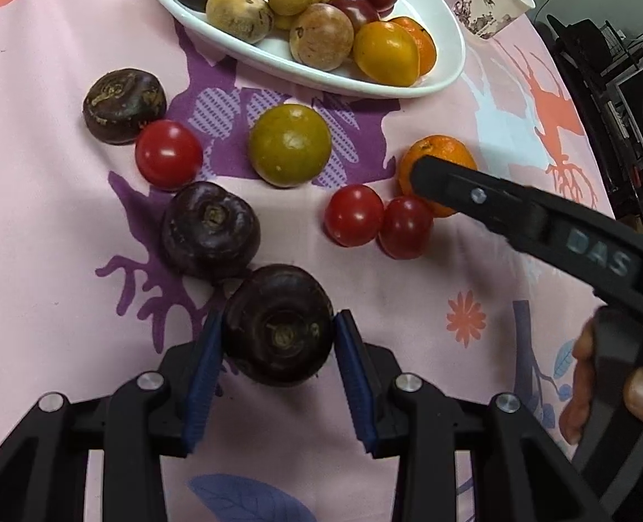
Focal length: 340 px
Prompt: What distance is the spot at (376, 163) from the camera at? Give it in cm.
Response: It's 19.5 centimetres away.

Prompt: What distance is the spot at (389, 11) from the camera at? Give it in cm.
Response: It's 20.2 centimetres away.

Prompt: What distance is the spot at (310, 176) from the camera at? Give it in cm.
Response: It's 15.3 centimetres away.

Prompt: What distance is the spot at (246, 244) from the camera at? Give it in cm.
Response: It's 13.4 centimetres away.

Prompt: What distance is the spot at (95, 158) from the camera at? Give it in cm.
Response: It's 12.7 centimetres away.

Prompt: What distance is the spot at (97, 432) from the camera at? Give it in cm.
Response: It's 6.2 centimetres away.

